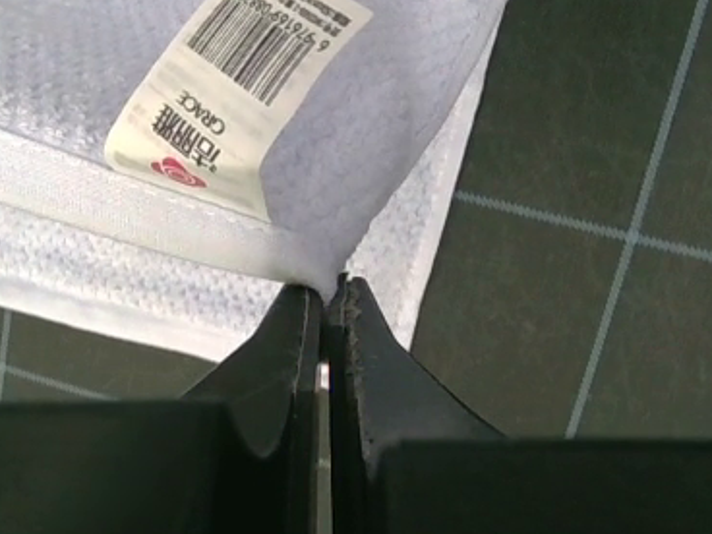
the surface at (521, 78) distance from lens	24 centimeters
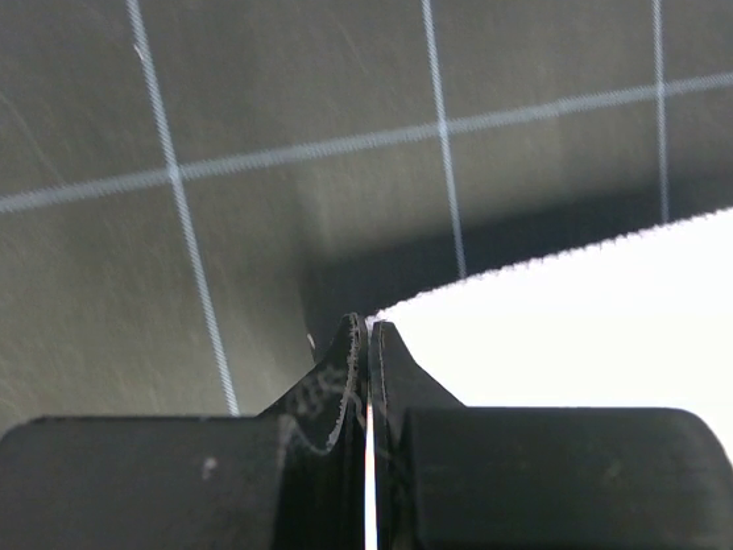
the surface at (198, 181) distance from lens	19 centimeters
